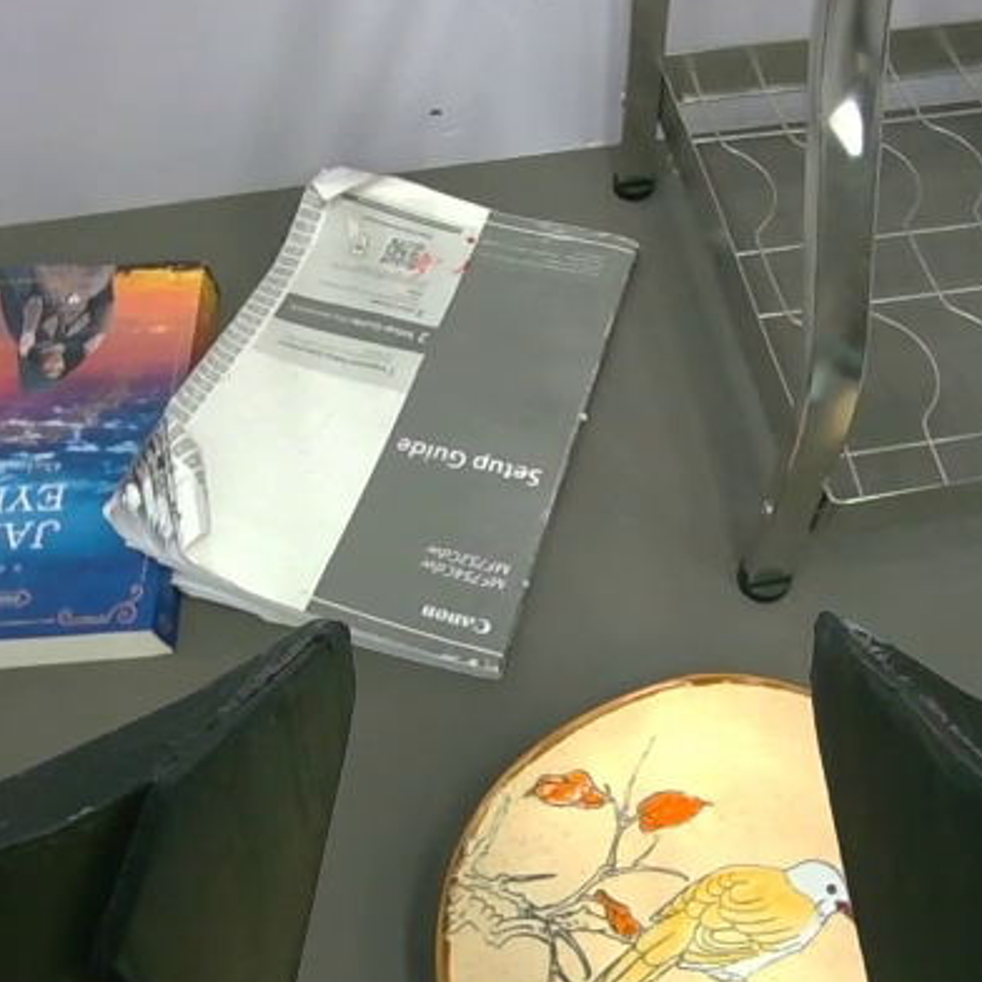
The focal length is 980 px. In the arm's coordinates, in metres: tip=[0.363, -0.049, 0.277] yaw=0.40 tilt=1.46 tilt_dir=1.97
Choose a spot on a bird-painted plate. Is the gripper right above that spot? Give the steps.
Bird-painted plate: at (650, 945)
Spot straight below the gripper: (586, 945)
Gap right in the picture ≈ 0.023 m
Gap up in the picture ≈ 0.000 m
Picture right, in the arm's axes = (cos(yaw), sin(yaw)) = (cos(0.40), sin(0.40)) = (0.921, 0.389)
Picture up, in the arm's axes = (-sin(yaw), cos(yaw)) = (-0.389, 0.921)
Move = gap right × picture right + gap up × picture up = 0.023 × (0.921, 0.389) + 0.000 × (-0.389, 0.921) = (0.021, 0.009) m
Goal = tip + move = (0.363, -0.049) + (0.021, 0.009) = (0.384, -0.040) m
Distance to move = √(0.021² + 0.009²) = 0.023 m
Lined up (within 0.02 m)? 0.023 ≥ 0.02, so no
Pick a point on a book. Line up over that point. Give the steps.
Book: at (21, 382)
Spot straight below the gripper: (586, 945)
Gap right in the picture ≈ -0.270 m
Gap up in the picture ≈ 0.243 m
Picture right, in the arm's axes = (cos(yaw), sin(yaw)) = (cos(0.40), sin(0.40)) = (0.921, 0.389)
Picture up, in the arm's axes = (-sin(yaw), cos(yaw)) = (-0.389, 0.921)
Move = gap right × picture right + gap up × picture up = -0.270 × (0.921, 0.389) + 0.243 × (-0.389, 0.921) = (-0.343, 0.119) m
Goal = tip + move = (0.363, -0.049) + (-0.343, 0.119) = (0.020, 0.070) m
Distance to move = √((-0.343)² + 0.119²) = 0.363 m
Lined up before the move (within 0.02 m)? 0.363 ≥ 0.02, so no
